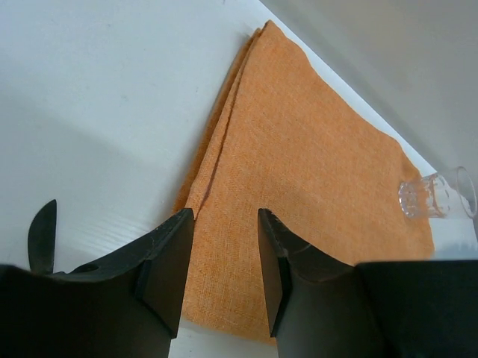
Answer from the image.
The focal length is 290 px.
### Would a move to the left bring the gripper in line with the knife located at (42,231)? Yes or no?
yes

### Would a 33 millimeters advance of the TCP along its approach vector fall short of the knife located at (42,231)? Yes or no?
no

